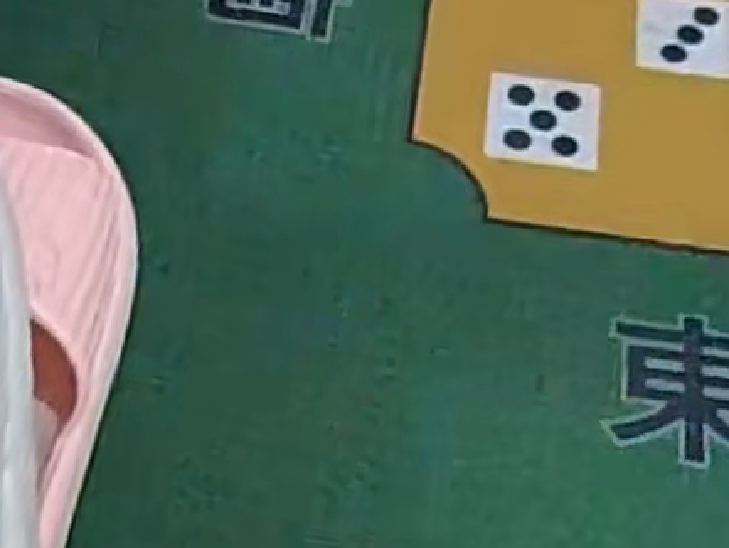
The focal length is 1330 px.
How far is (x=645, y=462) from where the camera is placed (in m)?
0.453

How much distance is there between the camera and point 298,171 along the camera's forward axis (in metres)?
0.511

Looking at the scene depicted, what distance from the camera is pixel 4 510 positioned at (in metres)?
0.344

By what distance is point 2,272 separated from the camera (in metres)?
0.372

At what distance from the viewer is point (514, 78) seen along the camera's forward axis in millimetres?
551

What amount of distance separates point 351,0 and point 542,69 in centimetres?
8.6

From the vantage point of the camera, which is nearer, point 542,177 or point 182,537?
point 182,537

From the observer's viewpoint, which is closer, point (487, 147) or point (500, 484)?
point (500, 484)

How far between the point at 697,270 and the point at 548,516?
0.123 m

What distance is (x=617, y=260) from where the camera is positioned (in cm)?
50.4

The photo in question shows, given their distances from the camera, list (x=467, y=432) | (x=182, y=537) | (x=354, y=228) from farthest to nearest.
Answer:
(x=354, y=228) > (x=467, y=432) > (x=182, y=537)

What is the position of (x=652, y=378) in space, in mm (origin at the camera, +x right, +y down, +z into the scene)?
(101, 37, 472)

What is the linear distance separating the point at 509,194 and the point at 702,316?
85 millimetres

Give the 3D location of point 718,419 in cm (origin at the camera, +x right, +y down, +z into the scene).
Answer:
(12.1, 5.0, 46.3)

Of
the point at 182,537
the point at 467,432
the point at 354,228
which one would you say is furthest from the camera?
the point at 354,228

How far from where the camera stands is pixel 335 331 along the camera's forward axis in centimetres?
46.7

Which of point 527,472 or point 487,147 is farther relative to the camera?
point 487,147

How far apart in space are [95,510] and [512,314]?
0.165 metres

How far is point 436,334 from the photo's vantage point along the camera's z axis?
472 millimetres

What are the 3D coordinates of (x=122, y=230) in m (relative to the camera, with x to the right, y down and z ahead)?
(-0.086, -0.015, 0.472)

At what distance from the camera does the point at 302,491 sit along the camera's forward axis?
42.8 centimetres

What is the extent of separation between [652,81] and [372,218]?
13.9cm

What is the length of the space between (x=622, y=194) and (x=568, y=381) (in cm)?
9.0
